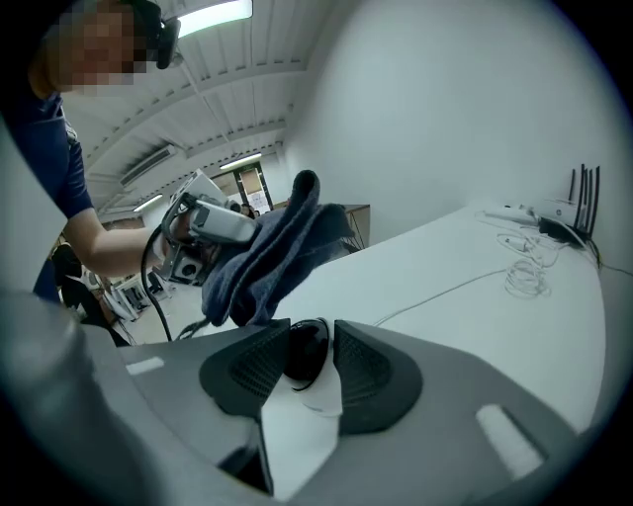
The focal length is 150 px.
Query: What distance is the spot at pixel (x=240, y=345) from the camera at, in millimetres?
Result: 66 mm.
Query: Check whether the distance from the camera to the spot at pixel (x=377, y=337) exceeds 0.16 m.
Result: No.
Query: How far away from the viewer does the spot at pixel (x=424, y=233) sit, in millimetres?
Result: 428 mm.
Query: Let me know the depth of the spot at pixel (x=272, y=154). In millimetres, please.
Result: 3832 mm.
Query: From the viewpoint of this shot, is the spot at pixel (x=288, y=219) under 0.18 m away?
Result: Yes.
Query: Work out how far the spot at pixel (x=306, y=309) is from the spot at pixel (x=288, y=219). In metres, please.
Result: 0.246 m.
